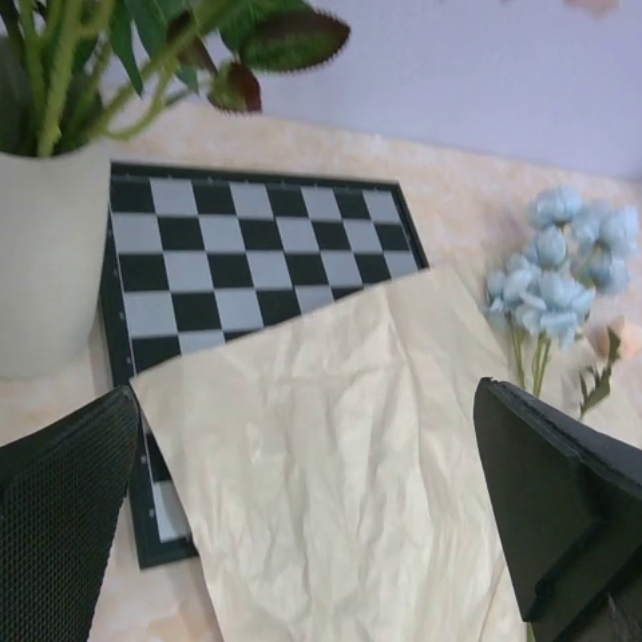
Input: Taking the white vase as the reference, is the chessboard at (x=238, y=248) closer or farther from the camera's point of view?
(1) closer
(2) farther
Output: 2
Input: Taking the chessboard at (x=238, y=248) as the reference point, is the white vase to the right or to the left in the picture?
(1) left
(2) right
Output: 1
